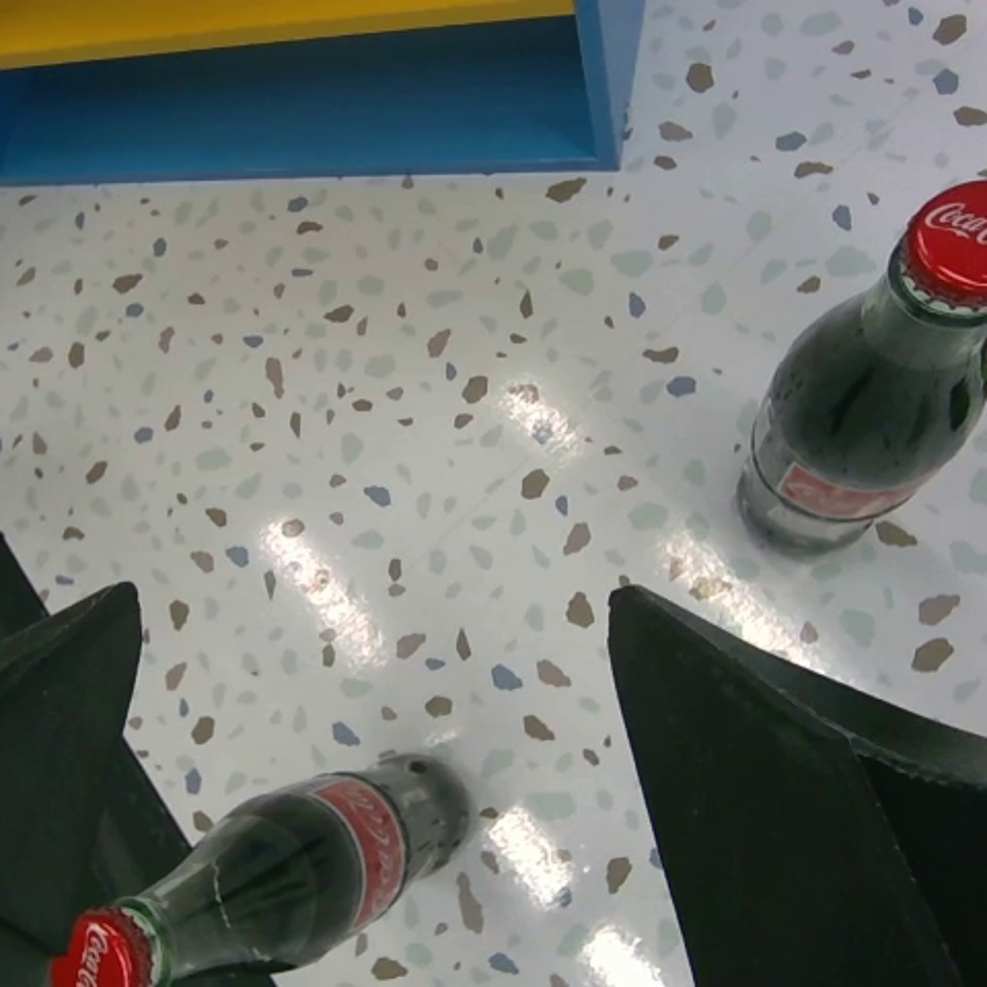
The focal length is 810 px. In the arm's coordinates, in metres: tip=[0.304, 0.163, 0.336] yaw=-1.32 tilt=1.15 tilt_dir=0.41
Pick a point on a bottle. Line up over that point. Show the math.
Bottle: at (872, 401)
Where the gripper would land: (573, 676)
Offset right in the picture ≈ 0.112 m
Offset up in the picture ≈ 0.065 m
Picture right, in the arm's axes = (cos(yaw), sin(yaw)) = (cos(-1.32), sin(-1.32)) = (0.248, -0.969)
Picture up, in the arm's axes = (-sin(yaw), cos(yaw)) = (0.969, 0.248)
Move = offset right · picture right + offset up · picture up = 0.112 · (0.248, -0.969) + 0.065 · (0.969, 0.248) = (0.091, -0.092) m
Goal = tip + move = (0.304, 0.163) + (0.091, -0.092) = (0.395, 0.071) m
Length of the move = √(0.091² + (-0.092)²) = 0.129 m
Lined up before moving (within 0.02 m)? 0.129 ≥ 0.02, so no
